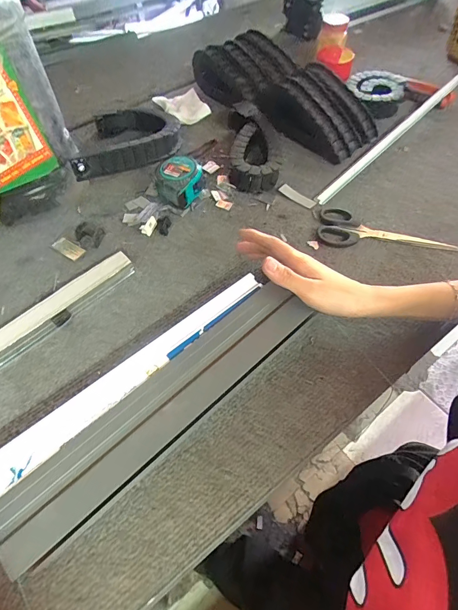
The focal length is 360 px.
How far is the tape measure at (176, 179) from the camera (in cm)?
49.3
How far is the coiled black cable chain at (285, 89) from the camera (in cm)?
58.2
